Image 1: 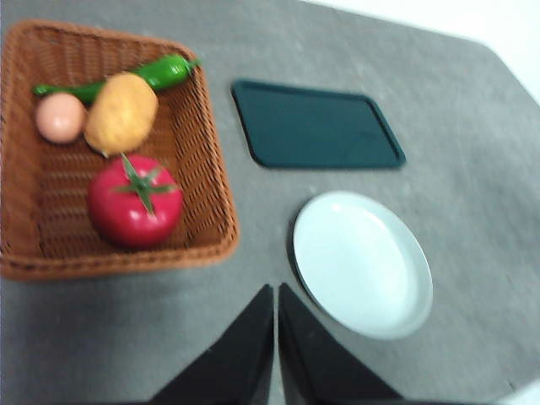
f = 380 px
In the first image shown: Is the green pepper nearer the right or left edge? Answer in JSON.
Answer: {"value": "left"}
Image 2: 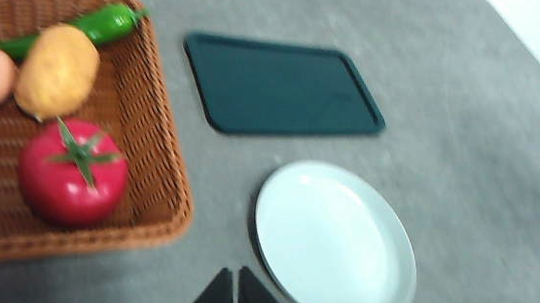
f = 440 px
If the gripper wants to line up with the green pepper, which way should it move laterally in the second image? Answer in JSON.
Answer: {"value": "left"}
